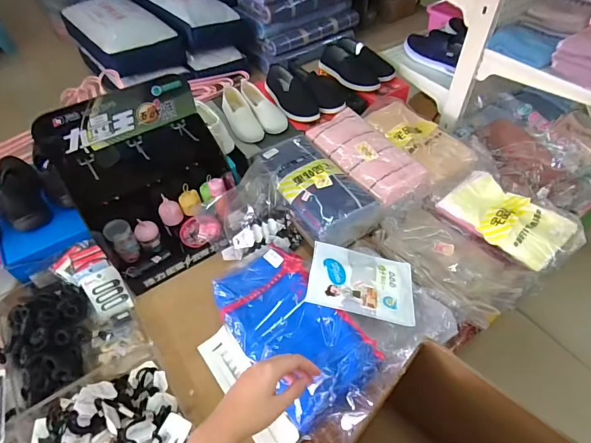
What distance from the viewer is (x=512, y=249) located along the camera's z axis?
840mm

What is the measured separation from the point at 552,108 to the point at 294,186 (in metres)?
1.05

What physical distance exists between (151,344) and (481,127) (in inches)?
44.75

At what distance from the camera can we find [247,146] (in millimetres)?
1060

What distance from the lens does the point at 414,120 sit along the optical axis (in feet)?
3.82

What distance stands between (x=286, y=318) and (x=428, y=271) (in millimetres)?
325

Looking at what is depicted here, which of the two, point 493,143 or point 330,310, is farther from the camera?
point 493,143

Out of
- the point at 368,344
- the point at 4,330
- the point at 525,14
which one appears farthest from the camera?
the point at 525,14

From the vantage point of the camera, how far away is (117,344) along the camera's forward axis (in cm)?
78.7

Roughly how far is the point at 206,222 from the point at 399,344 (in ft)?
1.80

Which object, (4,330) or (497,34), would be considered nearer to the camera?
(4,330)

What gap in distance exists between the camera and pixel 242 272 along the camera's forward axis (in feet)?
2.73

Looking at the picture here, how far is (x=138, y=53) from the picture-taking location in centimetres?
249.9

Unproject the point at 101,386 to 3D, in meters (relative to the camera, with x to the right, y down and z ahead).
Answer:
(-0.362, 0.310, 0.702)

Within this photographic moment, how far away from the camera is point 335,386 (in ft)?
2.00

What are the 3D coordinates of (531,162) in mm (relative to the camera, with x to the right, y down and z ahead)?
(681, -170, 1026)

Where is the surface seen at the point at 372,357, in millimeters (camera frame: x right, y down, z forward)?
(137, 242, 645)

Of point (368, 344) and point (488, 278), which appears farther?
point (488, 278)

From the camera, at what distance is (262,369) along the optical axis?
46.3 cm

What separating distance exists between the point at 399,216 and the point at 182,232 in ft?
1.84

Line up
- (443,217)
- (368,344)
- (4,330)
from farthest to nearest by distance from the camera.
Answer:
(443,217) > (4,330) > (368,344)

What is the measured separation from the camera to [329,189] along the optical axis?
90.5 cm

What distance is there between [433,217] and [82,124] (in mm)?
845
